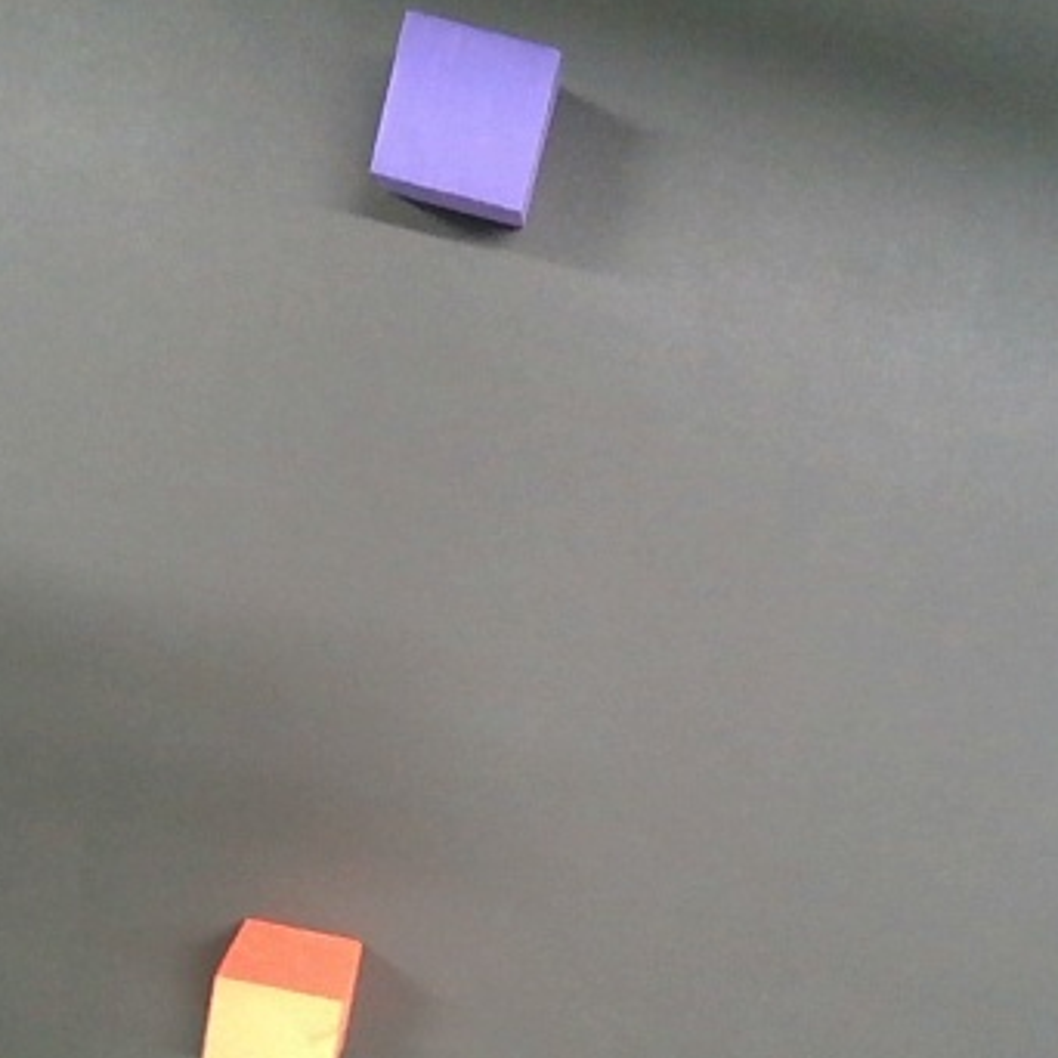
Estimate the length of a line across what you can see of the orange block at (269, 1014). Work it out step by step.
Actual size ~ 6.3 cm
Edges: (210, 1002), (343, 1029)
Size in pixels = sqrt((343 - 210)**2 + (1029 - 1002)**2) = 136 px
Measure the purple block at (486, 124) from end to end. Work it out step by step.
Actual size ~ 6.2 cm
Edges: (387, 100), (543, 138)
Size in pixels = sqrt((543 - 387)**2 + (138 - 100)**2) = 161 px
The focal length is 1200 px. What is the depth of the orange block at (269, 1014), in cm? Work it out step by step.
Distance = focal length * actual size / size in pixels = 1200 * 6.3 / 136 = 55.6 cm
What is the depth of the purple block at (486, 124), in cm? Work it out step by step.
Distance = focal length * actual size / size in pixels = 1200 * 6.2 / 161 = 46.2 cm
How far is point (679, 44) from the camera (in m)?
0.500
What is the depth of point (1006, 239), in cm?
51.2
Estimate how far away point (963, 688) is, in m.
0.562
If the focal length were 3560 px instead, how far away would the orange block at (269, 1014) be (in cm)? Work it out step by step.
Distance = focal length * actual size / size in pixels = 3560 * 6.3 / 136 = 164.9 cm
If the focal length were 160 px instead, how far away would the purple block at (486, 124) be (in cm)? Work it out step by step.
Distance = focal length * actual size / size in pixels = 160 * 6.2 / 161 = 6.2 cm
